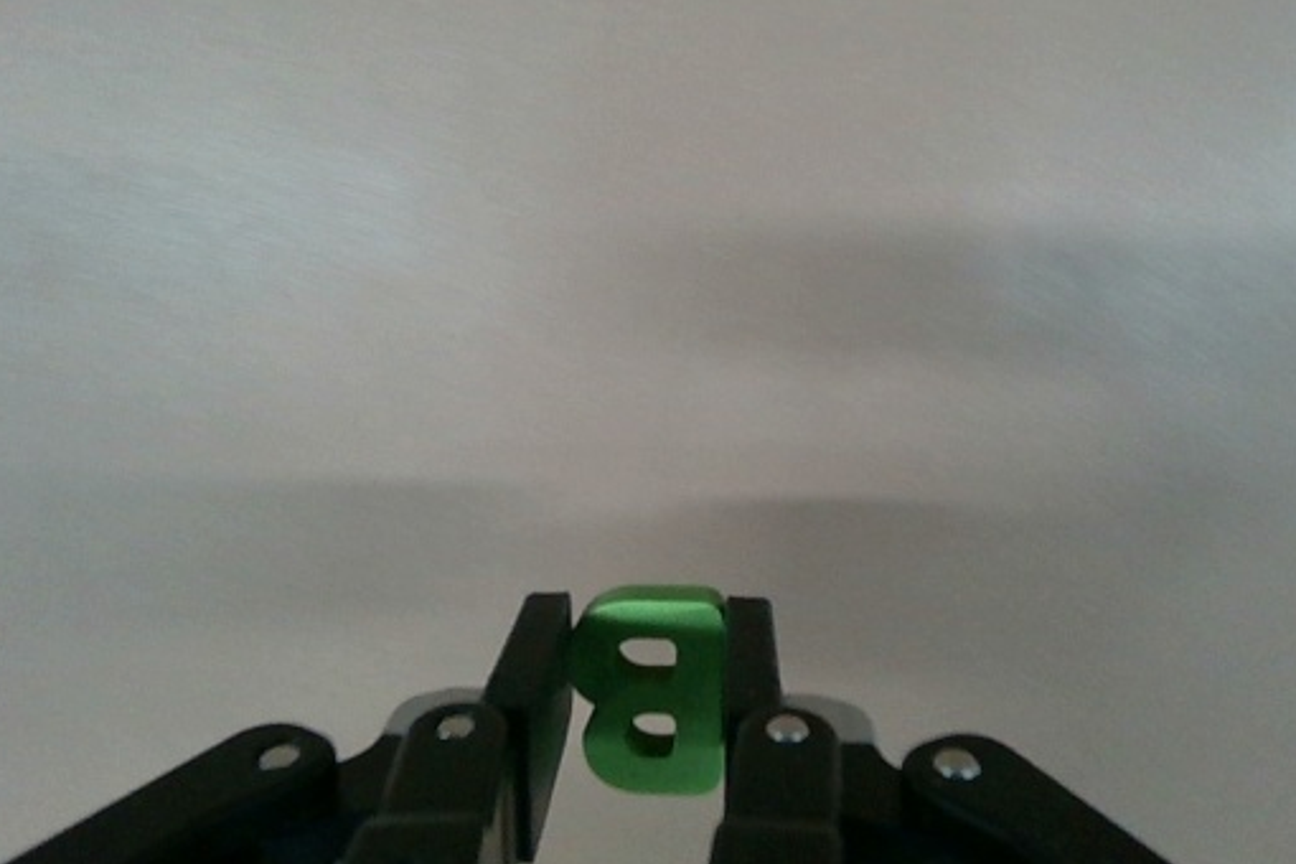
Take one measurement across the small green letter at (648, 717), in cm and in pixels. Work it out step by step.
Real span ≈ 3.0 cm
Edge pixels: (648, 588), (648, 791)
Span in pixels = 791 - 588 = 203 px
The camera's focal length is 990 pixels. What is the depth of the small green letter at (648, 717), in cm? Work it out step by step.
Distance from the camera = focal length × real span / span in pixels = 990 × 3.0 / 203 = 14.6 cm
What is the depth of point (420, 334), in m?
0.23
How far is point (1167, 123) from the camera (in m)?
0.24
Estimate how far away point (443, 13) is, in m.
0.23
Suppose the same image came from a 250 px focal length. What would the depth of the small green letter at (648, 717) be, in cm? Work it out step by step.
Distance from the camera = focal length × real span / span in pixels = 250 × 3.0 / 203 = 3.7 cm
